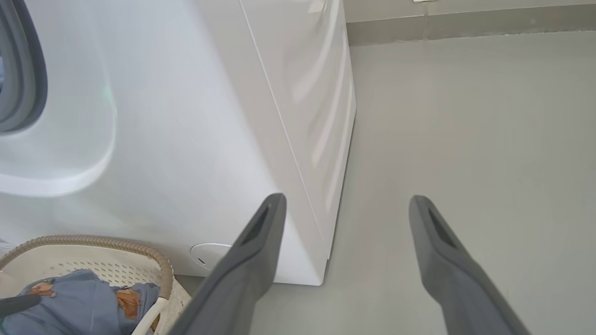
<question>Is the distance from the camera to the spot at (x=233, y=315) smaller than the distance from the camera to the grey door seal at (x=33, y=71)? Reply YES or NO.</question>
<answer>YES</answer>
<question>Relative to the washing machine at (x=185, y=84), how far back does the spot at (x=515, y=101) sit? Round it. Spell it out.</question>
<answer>Thirty-eight centimetres</answer>
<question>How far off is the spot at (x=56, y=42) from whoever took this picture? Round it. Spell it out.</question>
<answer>Twenty-three centimetres</answer>
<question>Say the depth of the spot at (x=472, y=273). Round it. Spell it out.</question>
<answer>Seven centimetres</answer>
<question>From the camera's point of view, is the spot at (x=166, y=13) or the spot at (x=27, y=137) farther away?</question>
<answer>The spot at (x=27, y=137)</answer>
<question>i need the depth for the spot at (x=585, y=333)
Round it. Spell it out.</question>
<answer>Thirty-one centimetres</answer>
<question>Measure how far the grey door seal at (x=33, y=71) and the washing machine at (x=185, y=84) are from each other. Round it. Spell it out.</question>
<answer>Fourteen centimetres</answer>
